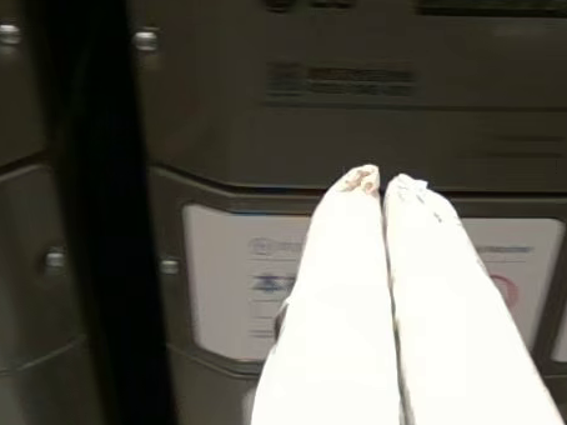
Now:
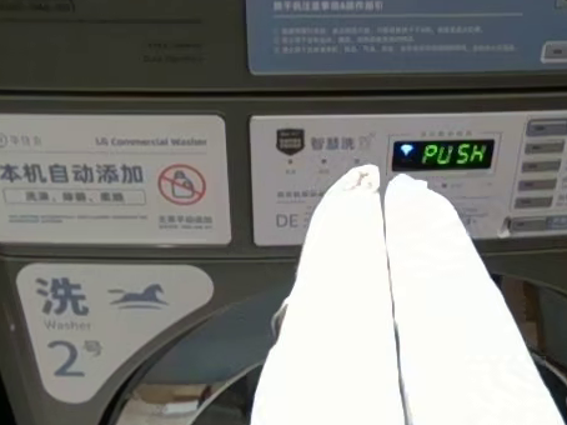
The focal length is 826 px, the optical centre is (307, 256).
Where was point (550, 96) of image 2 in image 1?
out of view
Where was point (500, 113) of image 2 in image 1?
out of view
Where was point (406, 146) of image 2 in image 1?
out of view
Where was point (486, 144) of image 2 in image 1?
out of view
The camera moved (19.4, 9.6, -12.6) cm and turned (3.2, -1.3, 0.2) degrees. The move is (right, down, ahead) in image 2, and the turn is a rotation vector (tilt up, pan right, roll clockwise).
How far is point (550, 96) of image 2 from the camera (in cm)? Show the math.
In image 1: out of view, so can't triangulate
Depth ≈ 54.5 cm
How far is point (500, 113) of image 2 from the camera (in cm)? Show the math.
In image 1: out of view, so can't triangulate
Depth ≈ 55.0 cm
